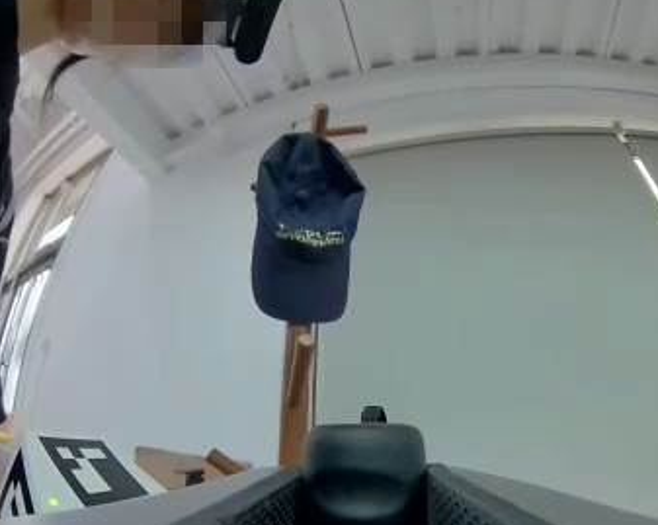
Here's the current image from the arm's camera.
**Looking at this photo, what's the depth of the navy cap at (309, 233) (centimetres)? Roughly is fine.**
About 36 centimetres

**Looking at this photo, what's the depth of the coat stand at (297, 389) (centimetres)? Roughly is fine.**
About 29 centimetres

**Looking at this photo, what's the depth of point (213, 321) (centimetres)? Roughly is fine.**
About 127 centimetres

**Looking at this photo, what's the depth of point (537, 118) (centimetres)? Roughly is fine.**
About 137 centimetres

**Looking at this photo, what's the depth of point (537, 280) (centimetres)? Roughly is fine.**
About 104 centimetres

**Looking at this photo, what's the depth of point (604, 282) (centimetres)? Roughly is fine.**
About 94 centimetres

